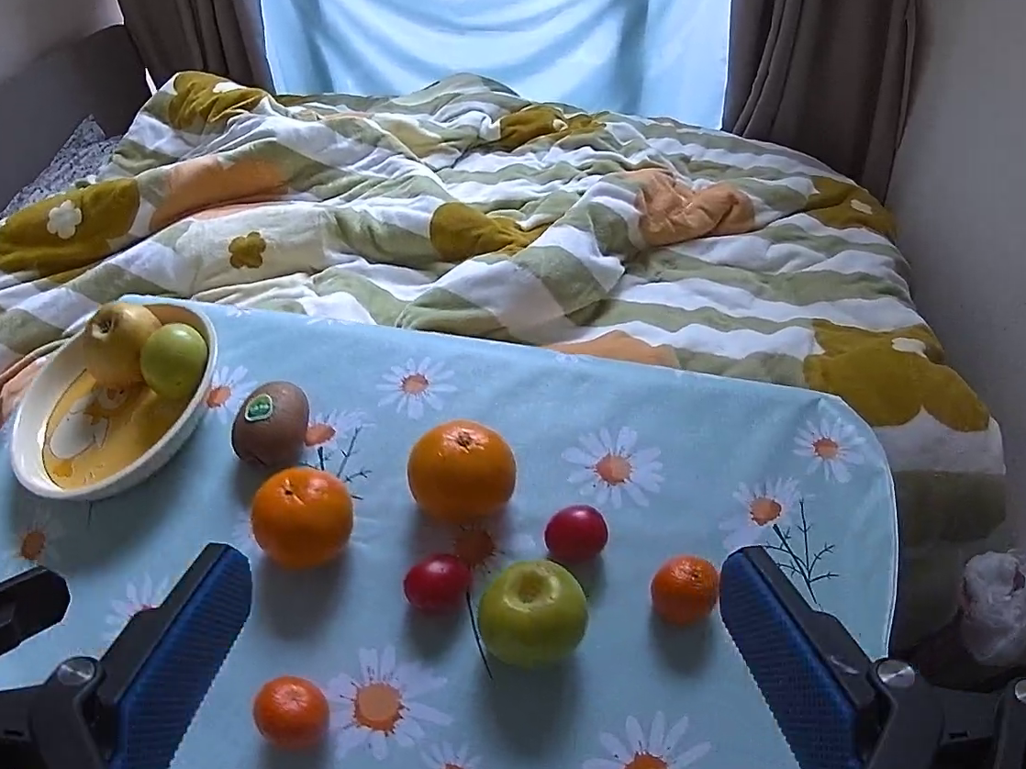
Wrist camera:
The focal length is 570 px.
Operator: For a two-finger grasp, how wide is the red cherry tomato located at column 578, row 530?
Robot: About 33 mm.
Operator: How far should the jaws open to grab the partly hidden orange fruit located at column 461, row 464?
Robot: Best guess: 57 mm.
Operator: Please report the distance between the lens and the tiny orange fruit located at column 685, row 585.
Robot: Estimated at 251 mm.
